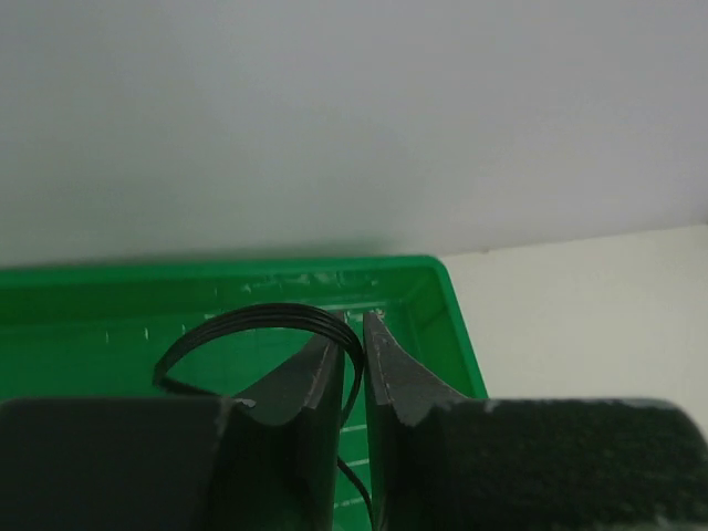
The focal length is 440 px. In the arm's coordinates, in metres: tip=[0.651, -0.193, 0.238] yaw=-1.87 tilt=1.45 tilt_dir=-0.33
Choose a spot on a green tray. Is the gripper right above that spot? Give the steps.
Green tray: pixel (84, 331)
Going straight down, the gripper lands at: (278, 443)
Error right in the picture ≈ -0.156 m
Error up in the picture ≈ 0.072 m
Picture right, in the arm's axes = (cos(yaw), sin(yaw)) = (cos(-1.87), sin(-1.87)) = (-0.295, -0.956)
Picture up, in the arm's axes = (-sin(yaw), cos(yaw)) = (0.956, -0.295)
Move = error right × picture right + error up × picture up = -0.156 × (-0.295, -0.956) + 0.072 × (0.956, -0.295) = (0.115, 0.128) m
Goal = tip + move = (0.651, -0.193) + (0.115, 0.128) = (0.766, -0.065) m
Length of the move = √(0.115² + 0.128²) = 0.172 m
Lined up (within 0.02 m)? 0.172 ≥ 0.02, so no
